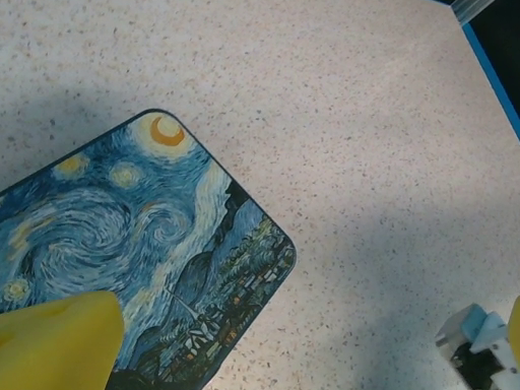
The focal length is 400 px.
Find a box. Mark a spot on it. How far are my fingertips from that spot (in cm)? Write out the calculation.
Where the fingertips would meet: at (314, 314), depth ≈ 9.3 cm
Box: at (116, 251), depth ≈ 19.0 cm
Ahead = object depth - fingertip depth = 19.0 - 9.3 = 9.7 cm
Right of the fingertips ≈ -9.4 cm
Down from the fingertips ≈ 0.6 cm
Distance = √(ahead² + right² + down²) = √(9.7² + (-9.4)² + 0.6²) = 13.5 cm
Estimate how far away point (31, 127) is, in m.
0.263
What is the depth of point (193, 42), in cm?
37.1
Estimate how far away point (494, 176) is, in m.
0.573
